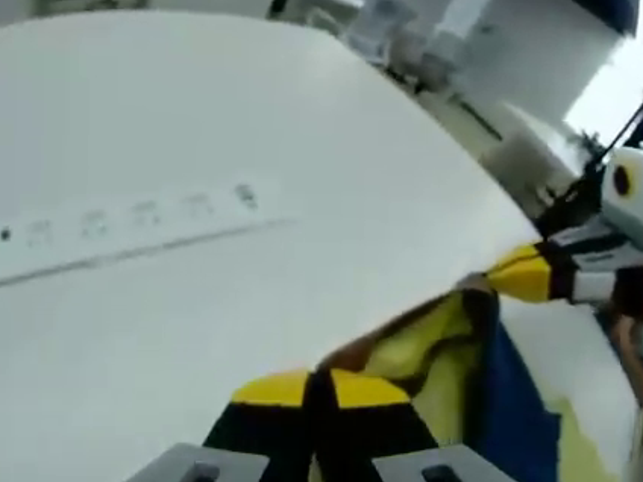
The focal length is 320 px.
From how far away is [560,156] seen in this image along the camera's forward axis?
4.800 ft

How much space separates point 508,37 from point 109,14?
4719mm

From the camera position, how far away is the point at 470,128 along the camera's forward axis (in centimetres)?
362.6

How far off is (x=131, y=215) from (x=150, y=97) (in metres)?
0.18

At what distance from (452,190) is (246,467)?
0.44 metres

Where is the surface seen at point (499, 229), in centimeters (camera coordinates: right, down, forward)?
(26.2, -1.6, 42.2)

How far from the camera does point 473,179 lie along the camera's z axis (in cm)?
49.7

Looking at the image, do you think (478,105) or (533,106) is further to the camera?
(478,105)

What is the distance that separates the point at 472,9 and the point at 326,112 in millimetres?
4130

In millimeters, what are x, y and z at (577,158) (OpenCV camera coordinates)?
(2245, -708, 2097)

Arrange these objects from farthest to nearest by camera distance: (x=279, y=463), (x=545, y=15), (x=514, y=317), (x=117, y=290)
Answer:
(x=545, y=15) → (x=514, y=317) → (x=117, y=290) → (x=279, y=463)

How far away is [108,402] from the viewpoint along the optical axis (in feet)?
0.42

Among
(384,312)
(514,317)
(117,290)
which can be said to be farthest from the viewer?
(514,317)

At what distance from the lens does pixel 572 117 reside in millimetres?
2989

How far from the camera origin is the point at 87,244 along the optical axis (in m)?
0.17

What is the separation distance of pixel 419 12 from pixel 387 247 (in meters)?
4.12

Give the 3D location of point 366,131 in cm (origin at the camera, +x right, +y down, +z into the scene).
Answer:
(6.3, -15.4, 43.2)

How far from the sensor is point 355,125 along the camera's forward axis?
0.43 meters

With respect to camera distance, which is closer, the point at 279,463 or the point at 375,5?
the point at 279,463

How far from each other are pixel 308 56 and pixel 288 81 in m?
0.17

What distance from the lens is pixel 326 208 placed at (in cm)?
29.4

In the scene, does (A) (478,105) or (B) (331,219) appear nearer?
(B) (331,219)

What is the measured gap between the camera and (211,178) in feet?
0.85
